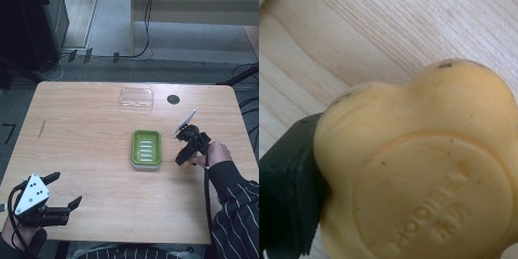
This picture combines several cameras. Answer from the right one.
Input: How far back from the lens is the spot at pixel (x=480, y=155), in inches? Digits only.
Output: 2.3
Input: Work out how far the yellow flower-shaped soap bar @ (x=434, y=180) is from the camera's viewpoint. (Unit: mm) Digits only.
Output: 61
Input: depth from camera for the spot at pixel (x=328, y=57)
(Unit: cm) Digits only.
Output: 12.2
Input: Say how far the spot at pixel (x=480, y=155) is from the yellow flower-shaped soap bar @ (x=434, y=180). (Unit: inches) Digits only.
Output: 0.4
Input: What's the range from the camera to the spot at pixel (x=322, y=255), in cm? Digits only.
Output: 13.5
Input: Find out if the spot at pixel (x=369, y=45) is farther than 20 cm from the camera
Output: no
